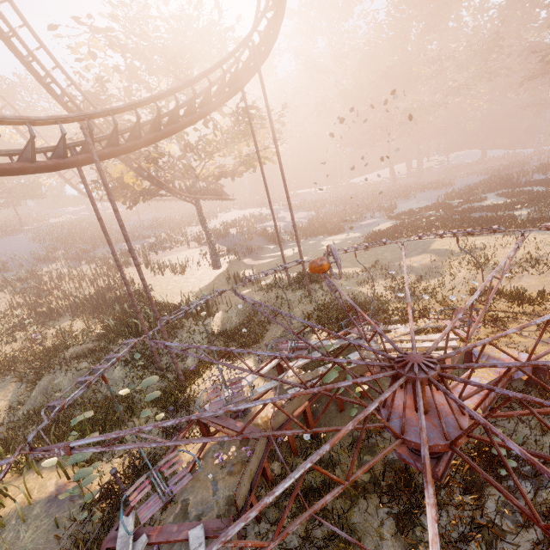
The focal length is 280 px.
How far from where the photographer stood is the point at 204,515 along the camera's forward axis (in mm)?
5996

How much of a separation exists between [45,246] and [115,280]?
69.7 ft

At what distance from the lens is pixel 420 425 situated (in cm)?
280

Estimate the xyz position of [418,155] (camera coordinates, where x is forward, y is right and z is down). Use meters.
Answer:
(59.56, 31.18, -25.78)

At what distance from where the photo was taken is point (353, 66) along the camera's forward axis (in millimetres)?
54031

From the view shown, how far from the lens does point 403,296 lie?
42.1 feet

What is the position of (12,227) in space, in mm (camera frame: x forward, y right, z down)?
(46406, -44303, -8049)

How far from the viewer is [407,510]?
484cm

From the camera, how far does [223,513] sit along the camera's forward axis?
592cm

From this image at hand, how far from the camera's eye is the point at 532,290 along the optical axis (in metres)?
11.3

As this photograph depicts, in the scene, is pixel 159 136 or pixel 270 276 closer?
pixel 159 136

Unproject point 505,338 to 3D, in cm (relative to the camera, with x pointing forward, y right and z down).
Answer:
(872, 732, 200)

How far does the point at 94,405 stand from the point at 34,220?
204 ft

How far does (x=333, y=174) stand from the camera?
65375 millimetres

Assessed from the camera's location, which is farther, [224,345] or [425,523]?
[224,345]

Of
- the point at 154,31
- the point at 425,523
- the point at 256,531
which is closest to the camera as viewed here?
the point at 425,523

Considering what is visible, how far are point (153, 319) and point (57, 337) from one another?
28.5 ft

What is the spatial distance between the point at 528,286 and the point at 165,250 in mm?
30849

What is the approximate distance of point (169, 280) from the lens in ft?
78.5

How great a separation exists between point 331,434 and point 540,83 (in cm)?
7845

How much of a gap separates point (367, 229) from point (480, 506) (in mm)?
25344

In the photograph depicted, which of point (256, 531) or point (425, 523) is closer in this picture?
point (425, 523)

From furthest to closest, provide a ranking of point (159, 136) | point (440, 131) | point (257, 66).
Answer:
point (440, 131) → point (257, 66) → point (159, 136)
